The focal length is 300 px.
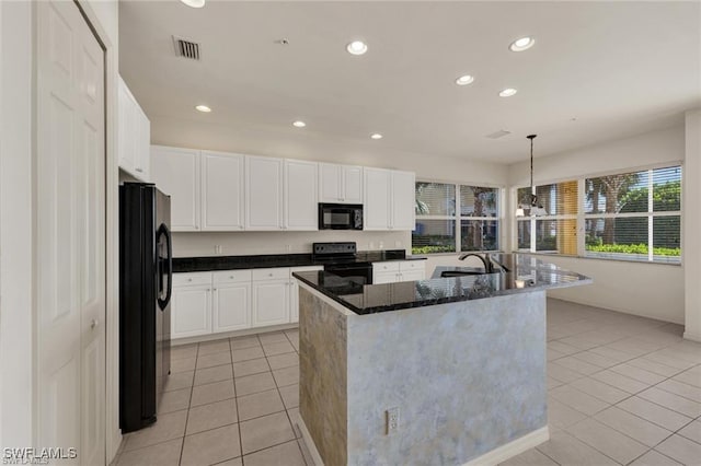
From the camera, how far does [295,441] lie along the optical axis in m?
1.95

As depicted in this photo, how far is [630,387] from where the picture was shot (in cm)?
260

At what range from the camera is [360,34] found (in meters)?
2.24

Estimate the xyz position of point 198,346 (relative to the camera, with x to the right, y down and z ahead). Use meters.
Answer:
(-1.84, 1.37, 3.59)

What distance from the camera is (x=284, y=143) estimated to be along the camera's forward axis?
461 centimetres

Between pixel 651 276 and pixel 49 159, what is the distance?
6.79 m

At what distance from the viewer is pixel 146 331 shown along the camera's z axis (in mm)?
2053

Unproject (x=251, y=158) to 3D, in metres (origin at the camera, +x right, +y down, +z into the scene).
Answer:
(-1.36, -1.03, 4.05)

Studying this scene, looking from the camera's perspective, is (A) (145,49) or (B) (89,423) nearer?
(B) (89,423)

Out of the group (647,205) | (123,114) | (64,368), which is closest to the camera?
(64,368)

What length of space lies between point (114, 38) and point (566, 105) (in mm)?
4387

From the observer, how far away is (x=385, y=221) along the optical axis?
5.01 metres

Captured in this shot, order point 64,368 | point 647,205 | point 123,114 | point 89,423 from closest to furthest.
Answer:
1. point 64,368
2. point 89,423
3. point 123,114
4. point 647,205

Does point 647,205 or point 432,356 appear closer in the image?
point 432,356

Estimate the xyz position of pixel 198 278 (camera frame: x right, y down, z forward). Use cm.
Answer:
(-182, 55, 355)

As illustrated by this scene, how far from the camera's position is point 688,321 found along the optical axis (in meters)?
3.73

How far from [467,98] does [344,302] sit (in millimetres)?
3062

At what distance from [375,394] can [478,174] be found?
6.08 m

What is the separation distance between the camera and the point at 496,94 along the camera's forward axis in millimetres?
3238

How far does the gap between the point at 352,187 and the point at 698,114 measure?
441 centimetres

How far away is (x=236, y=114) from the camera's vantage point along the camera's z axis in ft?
12.5

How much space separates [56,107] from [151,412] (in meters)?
2.01

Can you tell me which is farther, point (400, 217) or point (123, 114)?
point (400, 217)
